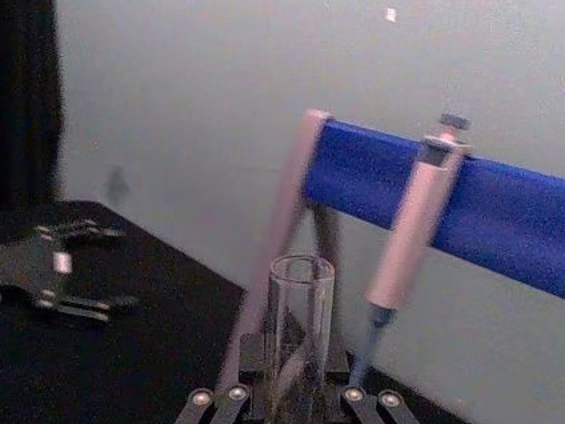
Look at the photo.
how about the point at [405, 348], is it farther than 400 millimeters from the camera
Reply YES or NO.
YES
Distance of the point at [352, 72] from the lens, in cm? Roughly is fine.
54 centimeters
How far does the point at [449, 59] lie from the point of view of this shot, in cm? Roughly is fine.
47 centimeters
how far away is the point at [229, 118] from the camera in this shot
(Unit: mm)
671 millimeters
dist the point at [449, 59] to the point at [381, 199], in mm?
164 millimeters
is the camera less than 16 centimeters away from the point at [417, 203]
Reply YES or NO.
NO
